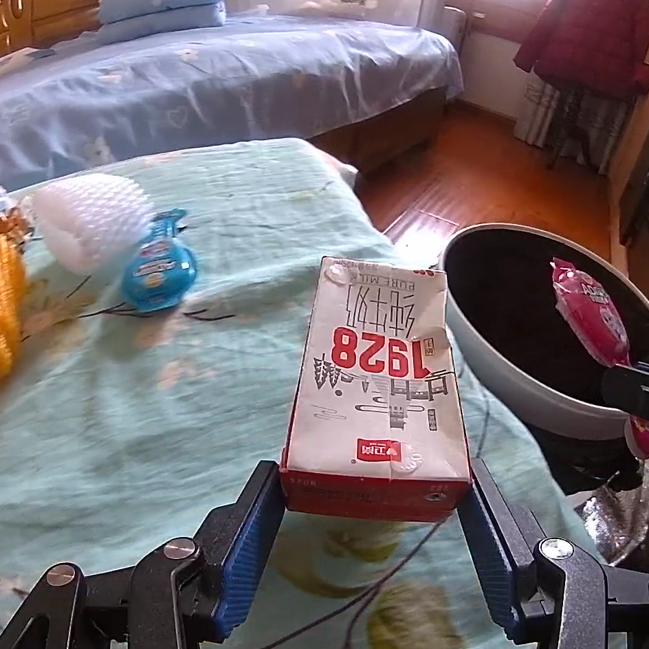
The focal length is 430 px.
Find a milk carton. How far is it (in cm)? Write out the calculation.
Position in the image: (381, 384)
Edge pixels: (299, 382), (458, 400)
Span in the image = sqrt((458 - 299)**2 + (400 - 382)**2) = 160 px
Physical span ~ 4.5 cm
Distance from the camera = focal length * physical span / span in the image = 430 * 4.5 / 160 = 12.1 cm
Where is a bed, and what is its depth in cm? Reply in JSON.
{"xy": [78, 460], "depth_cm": 14.4}
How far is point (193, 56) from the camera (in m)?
0.525
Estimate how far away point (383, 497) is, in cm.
10.4
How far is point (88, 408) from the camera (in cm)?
16.2
